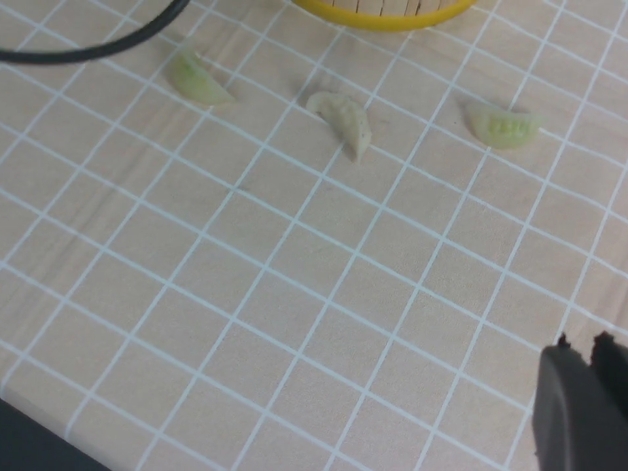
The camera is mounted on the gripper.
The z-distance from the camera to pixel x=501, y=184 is 43.5 cm.
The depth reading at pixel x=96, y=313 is 38.8 cm.
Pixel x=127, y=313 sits 38.9 cm from the camera.
